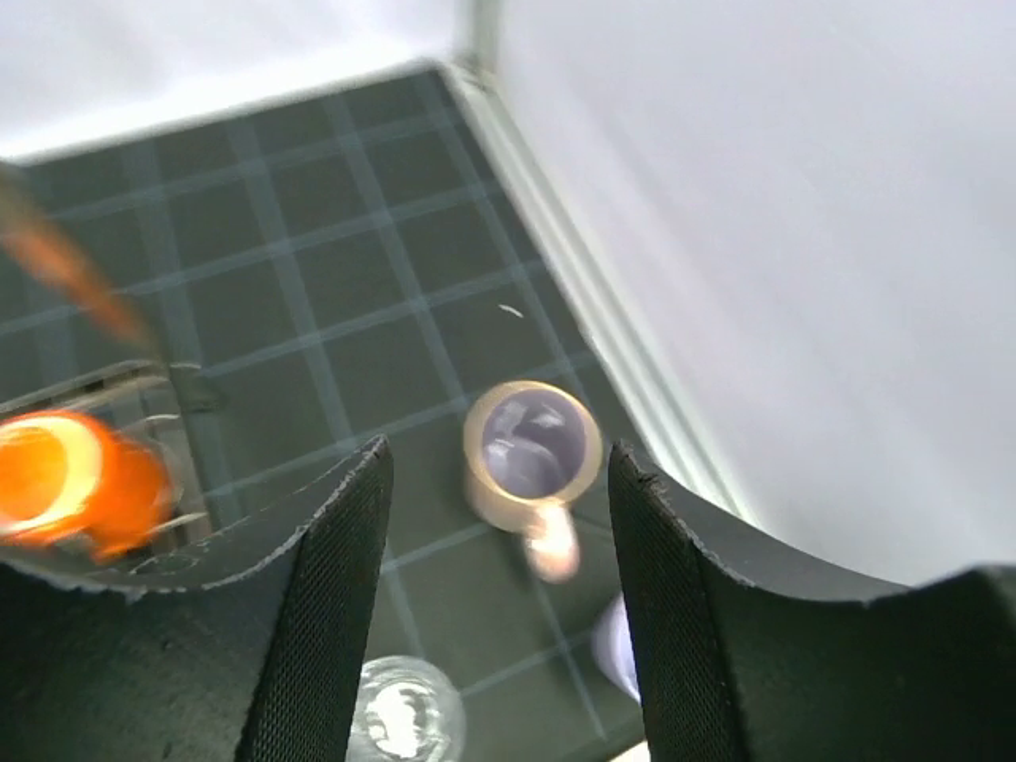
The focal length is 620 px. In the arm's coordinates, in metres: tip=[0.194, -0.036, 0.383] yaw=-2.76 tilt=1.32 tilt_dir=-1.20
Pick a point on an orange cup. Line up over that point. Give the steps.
Orange cup: at (75, 477)
Spot straight below the gripper: (486, 607)
Gap right in the picture ≈ -0.251 m
Gap up in the picture ≈ 0.057 m
Picture right, in the arm's axes = (cos(yaw), sin(yaw)) = (cos(-2.76), sin(-2.76)) = (-0.928, -0.372)
Picture up, in the arm's axes = (-sin(yaw), cos(yaw)) = (0.372, -0.928)
Move = gap right × picture right + gap up × picture up = -0.251 × (-0.928, -0.372) + 0.057 × (0.372, -0.928) = (0.254, 0.040) m
Target = tip + move = (0.194, -0.036) + (0.254, 0.040) = (0.448, 0.004) m
Distance to move = √(0.254² + 0.040²) = 0.257 m
Lined up to begin with (within 0.02 m)? 0.257 ≥ 0.02, so no
